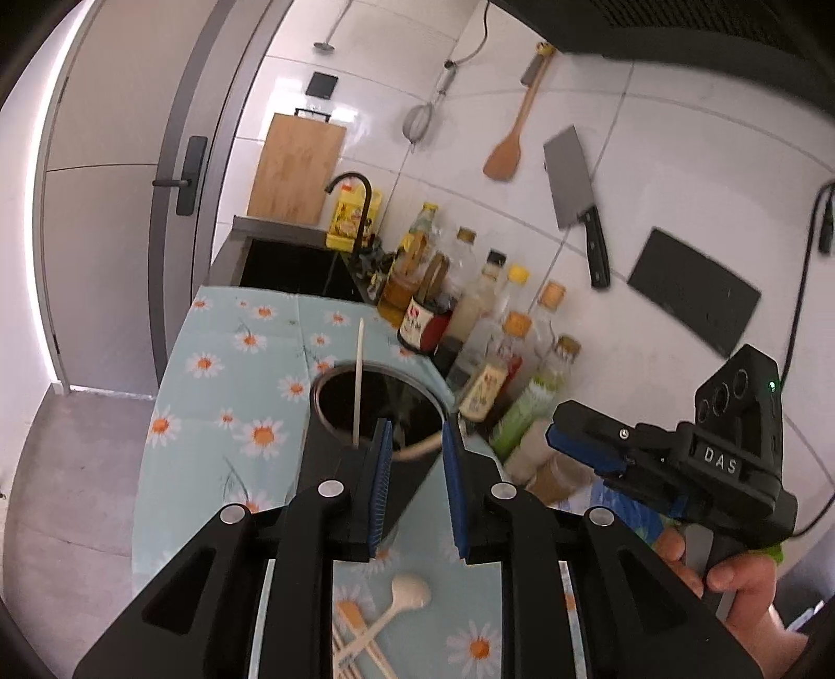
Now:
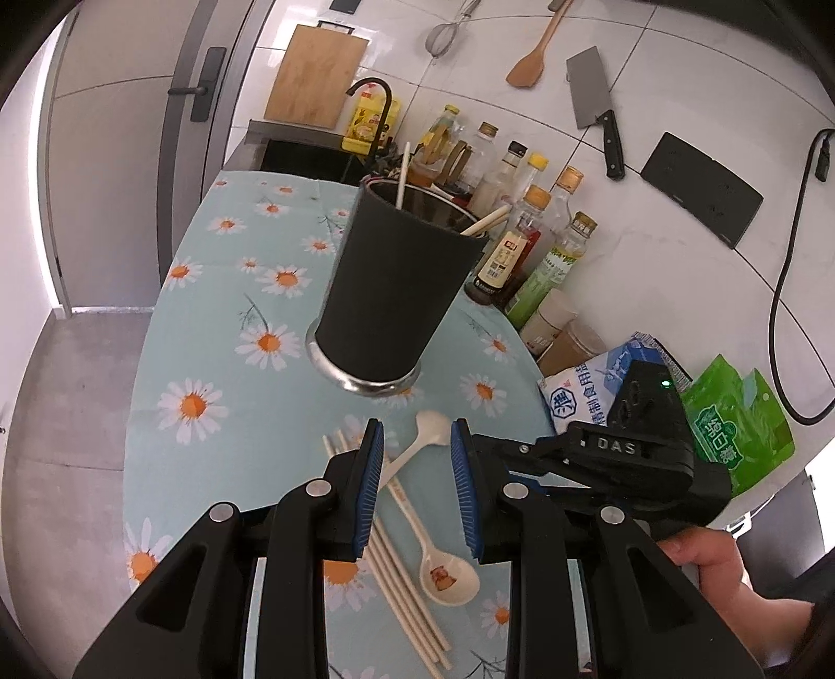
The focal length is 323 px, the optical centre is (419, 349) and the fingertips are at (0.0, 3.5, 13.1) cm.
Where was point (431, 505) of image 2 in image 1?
[407, 659]
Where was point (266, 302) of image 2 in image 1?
[245, 465]
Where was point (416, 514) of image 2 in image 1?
[392, 671]
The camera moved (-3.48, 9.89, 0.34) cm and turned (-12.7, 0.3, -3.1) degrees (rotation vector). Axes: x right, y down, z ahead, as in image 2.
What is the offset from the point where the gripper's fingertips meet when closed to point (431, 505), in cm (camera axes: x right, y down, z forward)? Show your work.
Match in image 1: (407, 659)
Lens distortion: too large to triangulate
Estimated depth ≈ 23.7 cm
Right of the camera ≈ 0.9 cm
Down from the camera ≈ 12.4 cm
Offset = (right, down, depth) - fingertips = (0.9, 12.4, 23.7) - (0.0, 3.5, 13.1) = (0.9, 8.9, 10.6) cm
Is that point where the fingertips would close? no
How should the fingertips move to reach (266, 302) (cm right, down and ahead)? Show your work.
Match in image 1: (245, 465)
Lens distortion: too large to triangulate
Estimated depth ≈ 31.8 cm
Right of the camera ≈ -16.5 cm
Down from the camera ≈ -5.1 cm
Offset = (right, down, depth) - fingertips = (-16.5, -5.1, 31.8) - (0.0, 3.5, 13.1) = (-16.5, -8.6, 18.7) cm
Is that point where the fingertips would close? no
